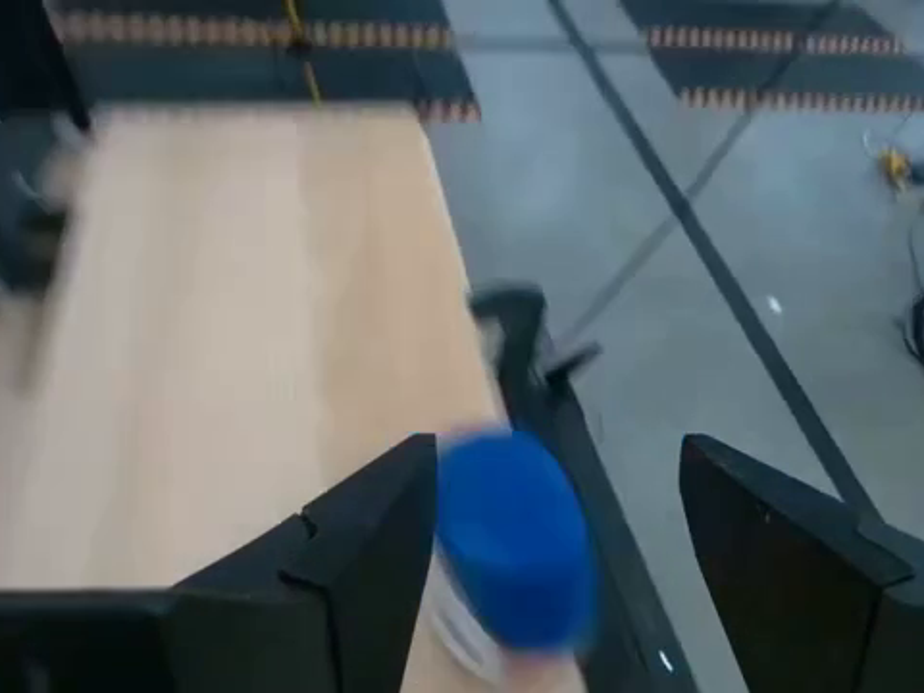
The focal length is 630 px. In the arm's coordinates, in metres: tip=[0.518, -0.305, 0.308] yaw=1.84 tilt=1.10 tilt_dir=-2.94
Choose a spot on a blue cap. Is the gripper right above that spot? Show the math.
Blue cap: at (513, 536)
Where the gripper would land: (516, 596)
Gap right in the picture ≈ -0.001 m
Gap up in the picture ≈ 0.014 m
Picture right, in the arm's axes = (cos(yaw), sin(yaw)) = (cos(1.84), sin(1.84)) = (-0.266, 0.964)
Picture up, in the arm's axes = (-sin(yaw), cos(yaw)) = (-0.964, -0.266)
Move = gap right × picture right + gap up × picture up = -0.001 × (-0.266, 0.964) + 0.014 × (-0.964, -0.266) = (-0.013, -0.005) m
New position = tip + move = (0.518, -0.305) + (-0.013, -0.005) = (0.505, -0.310) m
Length of the move = √((-0.013)² + (-0.005)²) = 0.014 m
Lined up (within 0.02 m)? 0.014 < 0.02, so yes
